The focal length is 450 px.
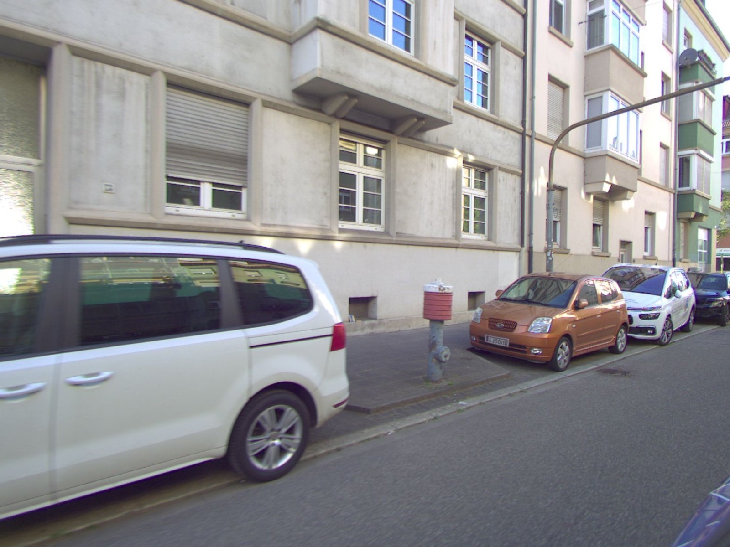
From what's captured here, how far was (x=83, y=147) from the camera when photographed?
5911mm

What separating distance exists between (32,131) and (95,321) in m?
4.90

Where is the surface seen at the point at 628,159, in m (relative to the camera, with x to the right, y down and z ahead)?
(9.49, -3.97, 16.39)

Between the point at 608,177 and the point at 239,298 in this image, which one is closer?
the point at 239,298

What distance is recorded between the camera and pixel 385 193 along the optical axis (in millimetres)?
9709

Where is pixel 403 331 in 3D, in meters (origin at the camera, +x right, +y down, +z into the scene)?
(0.80, 1.15, 9.44)

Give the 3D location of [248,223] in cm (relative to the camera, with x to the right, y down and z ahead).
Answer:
(-191, -80, 741)

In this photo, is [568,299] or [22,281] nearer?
[22,281]

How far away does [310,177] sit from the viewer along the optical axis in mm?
8259

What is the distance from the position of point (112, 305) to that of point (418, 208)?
26.5 feet

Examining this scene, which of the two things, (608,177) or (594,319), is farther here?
(608,177)

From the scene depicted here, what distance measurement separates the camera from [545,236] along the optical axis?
45.8ft

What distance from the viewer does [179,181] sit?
690 centimetres

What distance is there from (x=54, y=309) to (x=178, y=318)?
69 cm

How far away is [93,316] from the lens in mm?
2625

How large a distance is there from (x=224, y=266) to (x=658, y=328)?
965cm

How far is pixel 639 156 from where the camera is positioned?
64.5 ft

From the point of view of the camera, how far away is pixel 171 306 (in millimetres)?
2916

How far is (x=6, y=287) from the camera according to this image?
2.43m

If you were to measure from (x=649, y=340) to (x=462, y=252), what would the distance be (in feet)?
14.7

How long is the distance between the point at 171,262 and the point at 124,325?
505 mm

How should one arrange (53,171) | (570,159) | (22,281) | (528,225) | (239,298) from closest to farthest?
(22,281) < (239,298) < (53,171) < (528,225) < (570,159)

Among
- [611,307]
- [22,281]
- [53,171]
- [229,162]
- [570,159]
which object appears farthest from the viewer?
[570,159]
